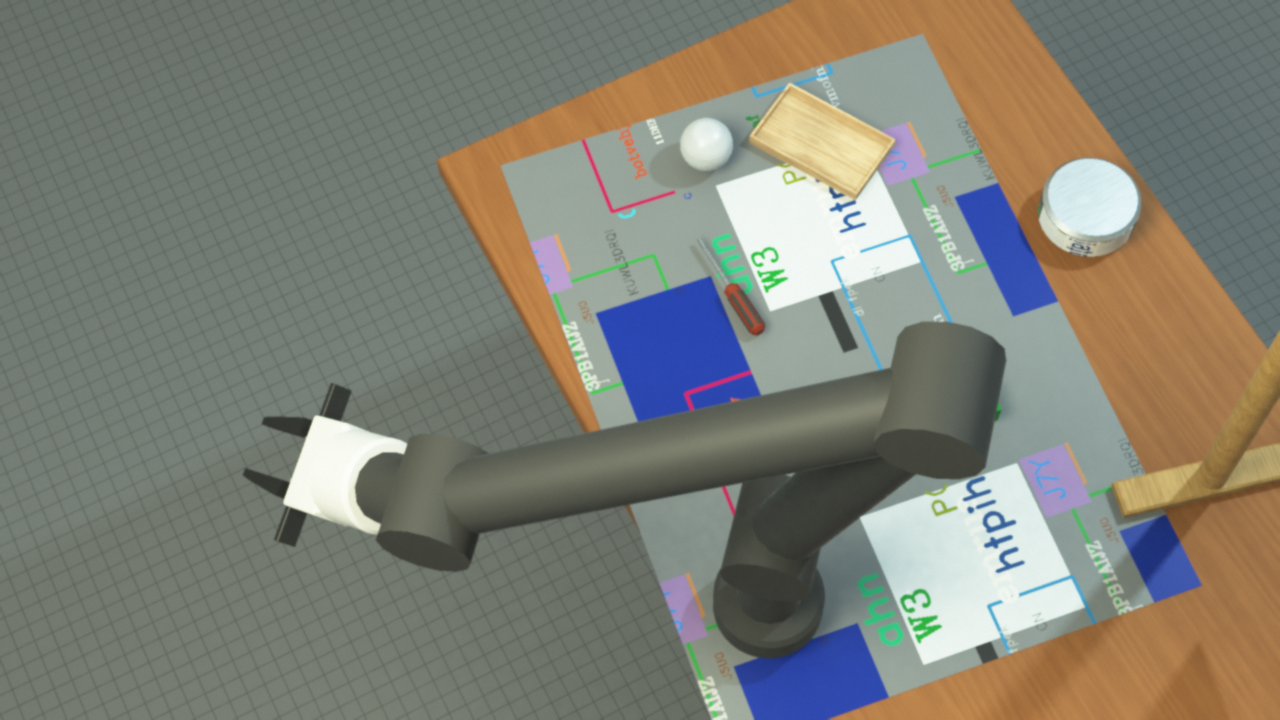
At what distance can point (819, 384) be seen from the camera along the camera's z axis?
4.138 feet

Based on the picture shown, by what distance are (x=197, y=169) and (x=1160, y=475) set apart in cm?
150.8

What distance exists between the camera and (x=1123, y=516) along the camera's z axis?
1.665 metres

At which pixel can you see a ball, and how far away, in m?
(706, 144), 1.783 m

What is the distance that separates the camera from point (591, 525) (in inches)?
98.03

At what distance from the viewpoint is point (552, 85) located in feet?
9.096

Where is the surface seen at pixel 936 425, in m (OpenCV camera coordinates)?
(0.173, 0.038, 1.188)

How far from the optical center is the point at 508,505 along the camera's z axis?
1.347 m

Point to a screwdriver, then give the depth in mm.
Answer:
(738, 299), 1748 mm

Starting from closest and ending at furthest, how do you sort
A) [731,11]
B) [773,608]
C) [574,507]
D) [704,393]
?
[574,507] < [773,608] < [704,393] < [731,11]

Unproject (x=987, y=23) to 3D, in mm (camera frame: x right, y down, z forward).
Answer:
(323, -313, 1887)

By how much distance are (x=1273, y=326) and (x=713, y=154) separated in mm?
1106

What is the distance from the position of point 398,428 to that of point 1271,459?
1203 millimetres

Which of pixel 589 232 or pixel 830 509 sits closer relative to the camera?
pixel 830 509

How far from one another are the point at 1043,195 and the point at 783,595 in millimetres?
484

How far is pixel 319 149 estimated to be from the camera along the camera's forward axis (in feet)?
8.970

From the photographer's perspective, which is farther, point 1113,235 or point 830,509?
point 1113,235

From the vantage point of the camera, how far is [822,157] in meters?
1.822

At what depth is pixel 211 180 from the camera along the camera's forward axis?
2716mm
